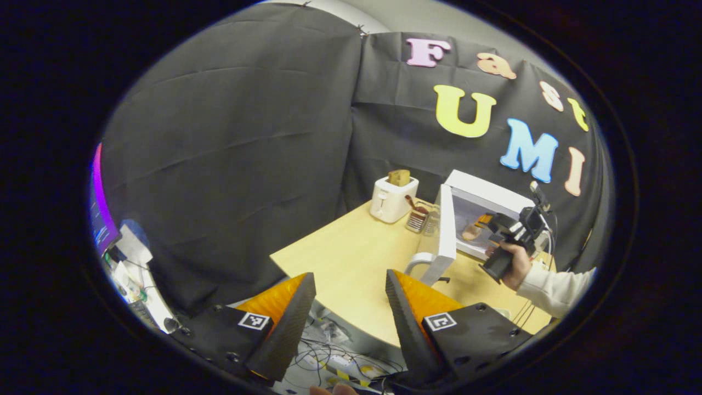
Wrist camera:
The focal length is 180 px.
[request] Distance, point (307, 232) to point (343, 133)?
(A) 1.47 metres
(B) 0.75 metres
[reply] (B) 0.75 metres
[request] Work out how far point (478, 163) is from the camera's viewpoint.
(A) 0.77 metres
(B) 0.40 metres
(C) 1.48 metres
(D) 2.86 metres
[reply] (A) 0.77 metres
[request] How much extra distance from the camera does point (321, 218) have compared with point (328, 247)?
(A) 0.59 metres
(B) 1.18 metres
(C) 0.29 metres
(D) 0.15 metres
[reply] (A) 0.59 metres
